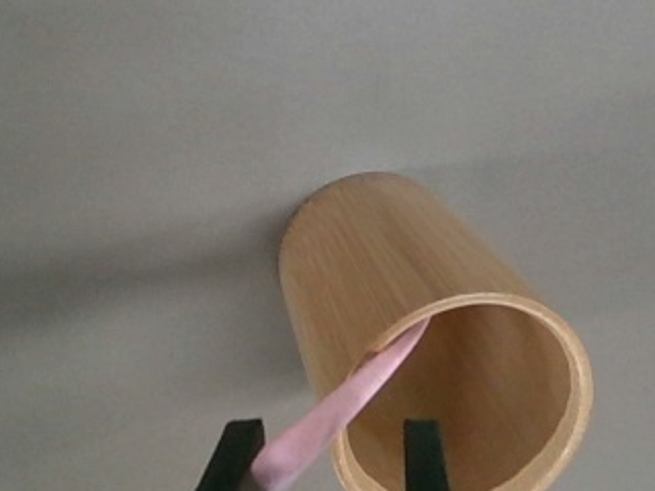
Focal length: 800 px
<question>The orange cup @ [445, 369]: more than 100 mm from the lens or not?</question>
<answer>yes</answer>
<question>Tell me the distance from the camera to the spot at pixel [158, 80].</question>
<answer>~307 mm</answer>
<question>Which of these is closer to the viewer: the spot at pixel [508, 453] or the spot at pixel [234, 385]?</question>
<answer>the spot at pixel [508, 453]</answer>
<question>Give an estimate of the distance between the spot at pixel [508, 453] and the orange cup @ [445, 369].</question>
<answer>~53 mm</answer>
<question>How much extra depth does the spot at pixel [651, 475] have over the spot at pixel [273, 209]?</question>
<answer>~93 mm</answer>
